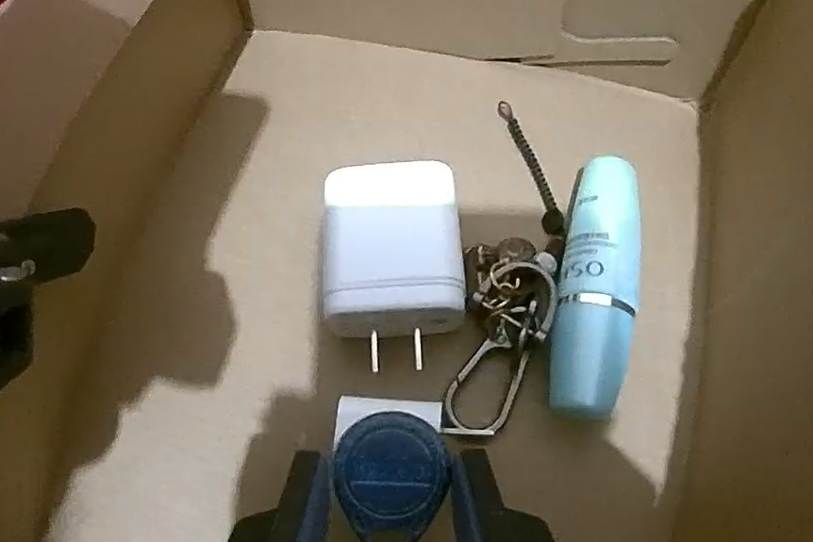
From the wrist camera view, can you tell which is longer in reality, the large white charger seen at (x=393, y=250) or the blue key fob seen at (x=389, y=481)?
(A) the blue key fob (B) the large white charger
(B)
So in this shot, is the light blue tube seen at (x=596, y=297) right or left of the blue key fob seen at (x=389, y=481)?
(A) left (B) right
(B)
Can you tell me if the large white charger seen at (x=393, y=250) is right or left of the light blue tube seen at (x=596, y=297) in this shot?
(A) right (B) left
(B)
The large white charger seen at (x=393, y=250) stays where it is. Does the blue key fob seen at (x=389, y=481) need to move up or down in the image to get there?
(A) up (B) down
(A)
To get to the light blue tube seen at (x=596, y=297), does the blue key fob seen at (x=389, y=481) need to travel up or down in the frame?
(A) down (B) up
(B)
